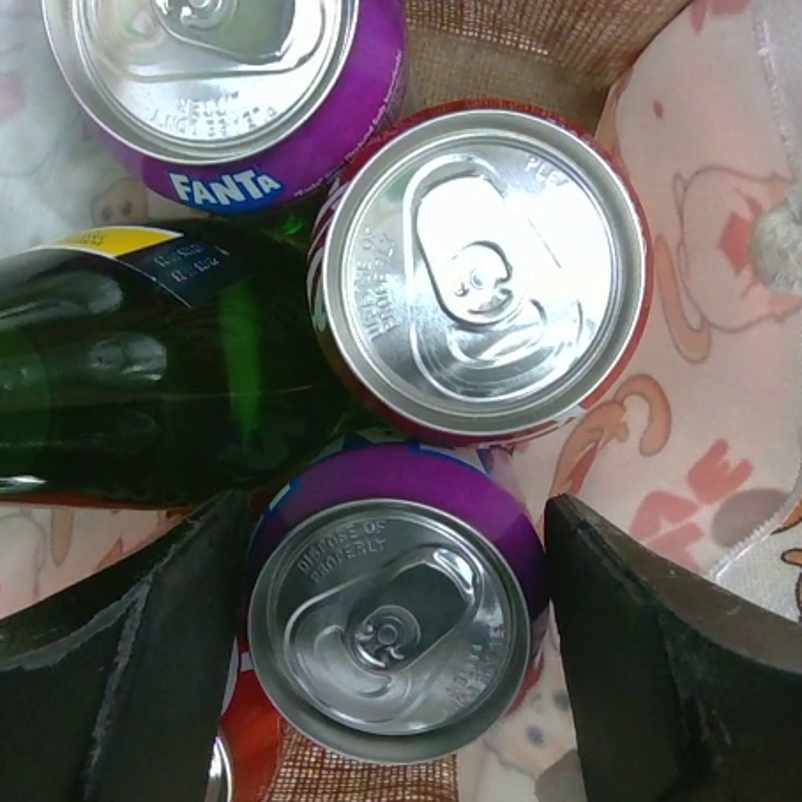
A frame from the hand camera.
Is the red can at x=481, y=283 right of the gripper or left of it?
Right.
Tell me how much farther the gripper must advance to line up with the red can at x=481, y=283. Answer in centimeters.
Around 1.2 cm.
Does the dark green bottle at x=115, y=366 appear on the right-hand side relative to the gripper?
No.
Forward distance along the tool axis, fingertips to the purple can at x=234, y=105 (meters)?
Around 0.032 m.
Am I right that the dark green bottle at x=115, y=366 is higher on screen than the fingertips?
Yes.
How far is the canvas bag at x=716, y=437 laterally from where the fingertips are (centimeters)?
Right 6.1 cm.
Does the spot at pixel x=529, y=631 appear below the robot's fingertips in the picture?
Yes.
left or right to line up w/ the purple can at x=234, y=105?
Left.
